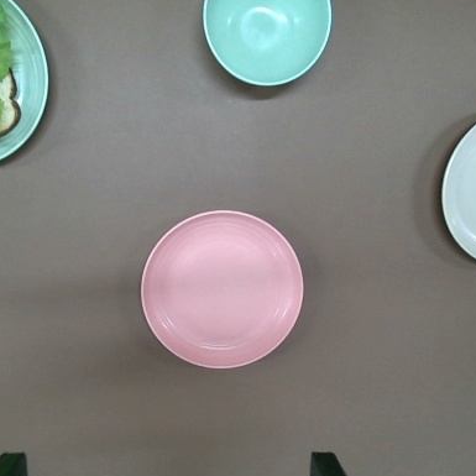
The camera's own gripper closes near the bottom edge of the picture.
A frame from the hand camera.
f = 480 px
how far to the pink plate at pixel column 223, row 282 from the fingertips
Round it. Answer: 0.45 m.
